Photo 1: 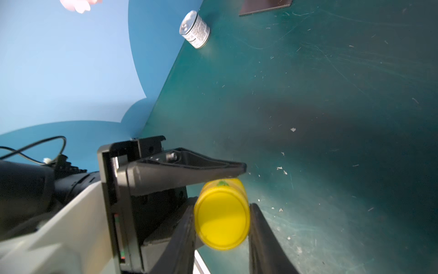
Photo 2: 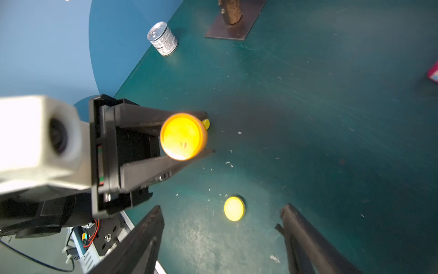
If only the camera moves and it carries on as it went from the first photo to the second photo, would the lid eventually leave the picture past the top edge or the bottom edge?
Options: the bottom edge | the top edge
the top edge

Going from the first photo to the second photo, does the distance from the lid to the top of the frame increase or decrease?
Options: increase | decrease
decrease

